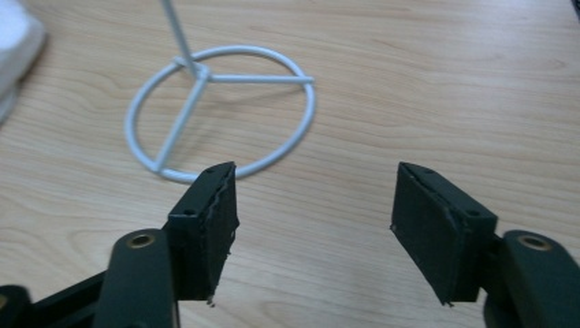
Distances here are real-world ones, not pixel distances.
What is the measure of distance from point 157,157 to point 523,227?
7.83 inches

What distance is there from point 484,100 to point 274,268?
0.574 ft

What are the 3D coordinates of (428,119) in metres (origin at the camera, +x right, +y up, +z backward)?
(0.090, 0.029, -0.191)

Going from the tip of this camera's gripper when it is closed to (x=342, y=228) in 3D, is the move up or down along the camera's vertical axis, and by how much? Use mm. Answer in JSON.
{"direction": "down", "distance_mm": 25}

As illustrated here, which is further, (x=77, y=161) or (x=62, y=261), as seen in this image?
(x=77, y=161)

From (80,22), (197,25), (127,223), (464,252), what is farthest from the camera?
(80,22)

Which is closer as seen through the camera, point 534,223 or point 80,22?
point 534,223

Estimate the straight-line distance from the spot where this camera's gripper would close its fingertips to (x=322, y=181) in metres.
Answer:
0.058

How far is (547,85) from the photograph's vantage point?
0.658ft

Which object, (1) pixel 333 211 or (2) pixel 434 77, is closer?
(1) pixel 333 211

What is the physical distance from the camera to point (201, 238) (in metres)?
0.069

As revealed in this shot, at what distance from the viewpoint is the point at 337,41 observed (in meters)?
0.250

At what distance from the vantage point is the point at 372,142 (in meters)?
0.183

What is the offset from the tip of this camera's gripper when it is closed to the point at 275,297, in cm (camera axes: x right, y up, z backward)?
(-1.5, -5.2, -2.3)

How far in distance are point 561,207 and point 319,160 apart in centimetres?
12.6

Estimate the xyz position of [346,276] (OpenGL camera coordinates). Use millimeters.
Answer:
(27, -52, -138)

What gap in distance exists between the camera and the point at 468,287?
0.234 ft

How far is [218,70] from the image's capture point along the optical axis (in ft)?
0.781

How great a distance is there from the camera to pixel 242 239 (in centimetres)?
15.3

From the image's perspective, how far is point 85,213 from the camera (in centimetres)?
17.0

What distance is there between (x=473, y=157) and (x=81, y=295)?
189 millimetres

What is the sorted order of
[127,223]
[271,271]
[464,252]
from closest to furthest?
[464,252] < [271,271] < [127,223]

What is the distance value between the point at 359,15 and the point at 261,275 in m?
0.243

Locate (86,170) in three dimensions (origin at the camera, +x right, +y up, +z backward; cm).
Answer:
(-12.9, -0.3, -18.9)

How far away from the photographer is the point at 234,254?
149 mm

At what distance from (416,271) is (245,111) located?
144mm

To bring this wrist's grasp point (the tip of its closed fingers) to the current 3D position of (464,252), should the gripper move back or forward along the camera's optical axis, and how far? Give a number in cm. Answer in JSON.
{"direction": "back", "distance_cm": 4.4}
